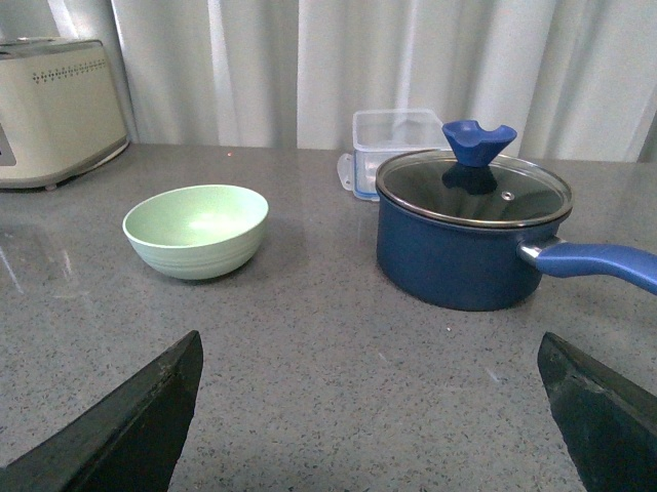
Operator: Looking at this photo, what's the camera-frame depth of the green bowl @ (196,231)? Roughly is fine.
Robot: Approximately 432 mm.
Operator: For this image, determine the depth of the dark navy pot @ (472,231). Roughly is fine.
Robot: Somewhere near 293 mm.
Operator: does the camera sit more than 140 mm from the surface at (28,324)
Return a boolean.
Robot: True
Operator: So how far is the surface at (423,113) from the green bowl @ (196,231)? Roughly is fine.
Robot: Around 432 mm, point to point.
